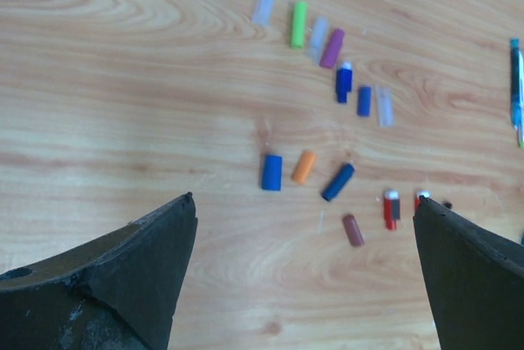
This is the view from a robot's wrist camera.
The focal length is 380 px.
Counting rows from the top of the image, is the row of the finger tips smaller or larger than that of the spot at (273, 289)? smaller
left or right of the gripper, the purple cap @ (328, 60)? right
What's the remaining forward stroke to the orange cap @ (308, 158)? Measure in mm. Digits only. 140
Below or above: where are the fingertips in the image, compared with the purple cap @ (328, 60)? below
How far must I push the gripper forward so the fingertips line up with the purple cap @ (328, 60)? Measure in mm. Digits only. 221
